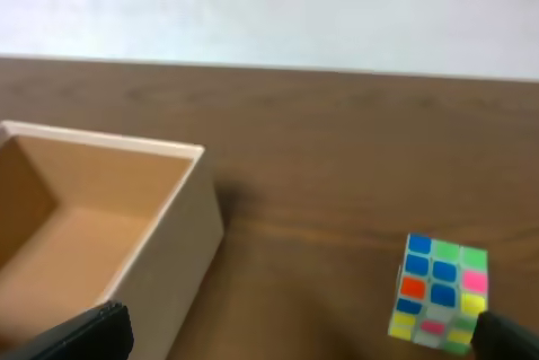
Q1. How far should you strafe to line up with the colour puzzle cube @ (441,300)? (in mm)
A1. right by 91 mm

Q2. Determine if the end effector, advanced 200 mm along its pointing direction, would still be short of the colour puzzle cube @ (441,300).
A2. no

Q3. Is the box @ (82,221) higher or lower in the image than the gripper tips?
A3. higher

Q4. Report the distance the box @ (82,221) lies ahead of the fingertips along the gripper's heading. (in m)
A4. 0.244 m

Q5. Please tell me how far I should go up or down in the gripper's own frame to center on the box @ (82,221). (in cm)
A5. down by 9.5 cm

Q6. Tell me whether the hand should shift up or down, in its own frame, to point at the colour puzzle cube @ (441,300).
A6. down

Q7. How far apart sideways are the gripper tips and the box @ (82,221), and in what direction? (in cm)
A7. left by 21.4 cm

